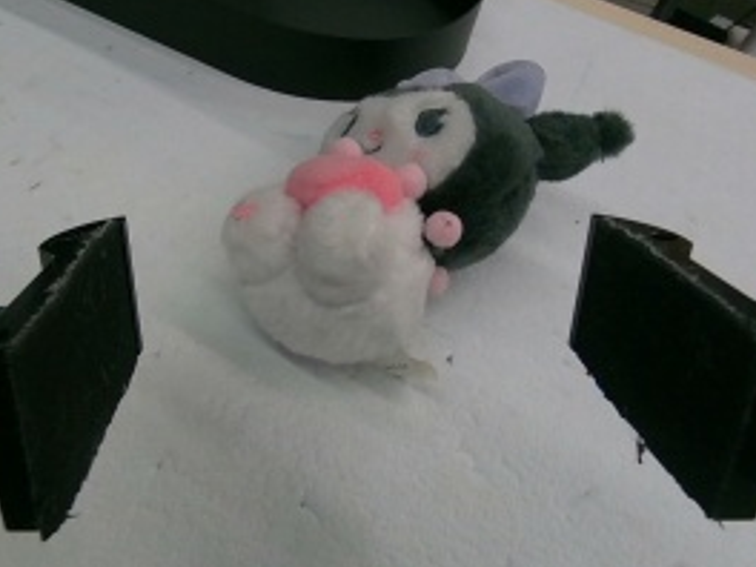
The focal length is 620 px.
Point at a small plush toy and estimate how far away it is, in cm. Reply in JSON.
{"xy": [325, 233], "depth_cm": 14.4}
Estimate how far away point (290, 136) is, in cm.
24.4
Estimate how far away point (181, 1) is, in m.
0.251
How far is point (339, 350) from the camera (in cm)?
16.0
